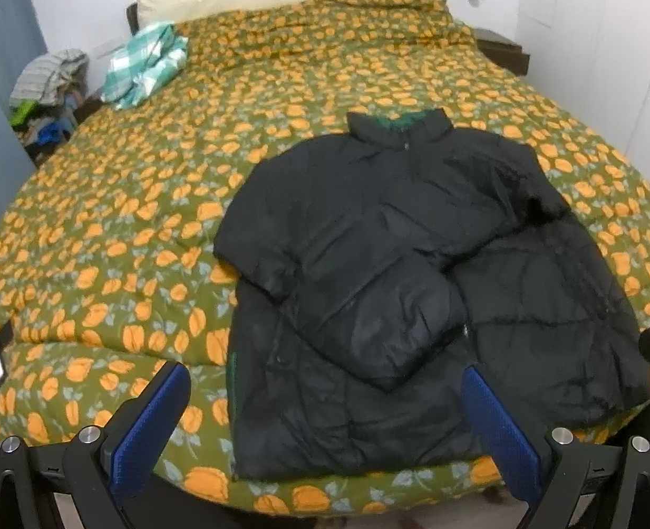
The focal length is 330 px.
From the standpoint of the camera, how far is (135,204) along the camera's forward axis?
58.9 centimetres

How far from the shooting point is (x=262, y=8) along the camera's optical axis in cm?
127.3

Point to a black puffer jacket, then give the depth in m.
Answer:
(406, 282), 0.323 m

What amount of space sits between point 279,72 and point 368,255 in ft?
3.211

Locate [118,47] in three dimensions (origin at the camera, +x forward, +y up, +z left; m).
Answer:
(1.441, 1.415, 1.332)

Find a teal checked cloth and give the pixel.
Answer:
(145, 63)

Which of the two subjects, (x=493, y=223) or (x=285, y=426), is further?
(x=493, y=223)

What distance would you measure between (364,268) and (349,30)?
1.285 m

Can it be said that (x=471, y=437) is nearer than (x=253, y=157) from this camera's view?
Yes

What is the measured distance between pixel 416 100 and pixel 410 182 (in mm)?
425

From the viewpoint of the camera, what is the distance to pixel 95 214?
591 mm

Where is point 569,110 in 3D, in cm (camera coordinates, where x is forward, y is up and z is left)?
(130.9, 88.4, -138.5)

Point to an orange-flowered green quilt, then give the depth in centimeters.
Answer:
(116, 219), 56.8 centimeters

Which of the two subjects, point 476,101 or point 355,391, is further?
point 476,101

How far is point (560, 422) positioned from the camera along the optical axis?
225 mm

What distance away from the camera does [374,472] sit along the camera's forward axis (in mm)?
257

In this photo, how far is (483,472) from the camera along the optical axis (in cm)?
24.4

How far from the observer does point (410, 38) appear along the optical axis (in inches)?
43.41

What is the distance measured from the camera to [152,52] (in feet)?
3.699

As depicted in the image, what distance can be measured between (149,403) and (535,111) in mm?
991
